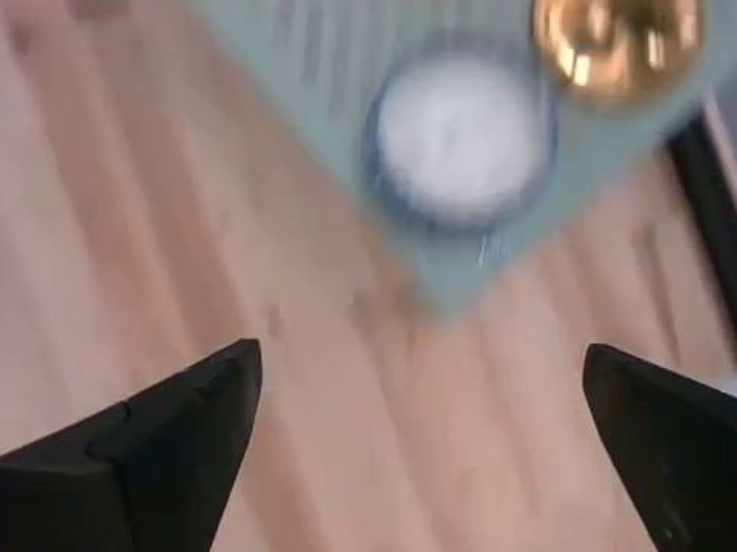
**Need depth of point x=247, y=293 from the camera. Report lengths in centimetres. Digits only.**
33.6

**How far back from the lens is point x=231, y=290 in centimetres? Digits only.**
33.6

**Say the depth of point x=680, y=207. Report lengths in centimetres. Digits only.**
35.0

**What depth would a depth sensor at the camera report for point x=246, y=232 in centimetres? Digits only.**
33.7

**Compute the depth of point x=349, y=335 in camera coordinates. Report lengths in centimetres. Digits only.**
33.8

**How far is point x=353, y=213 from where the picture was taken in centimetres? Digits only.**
34.1

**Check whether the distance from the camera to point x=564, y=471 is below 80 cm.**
Yep.

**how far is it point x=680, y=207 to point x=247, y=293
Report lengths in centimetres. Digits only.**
31.1

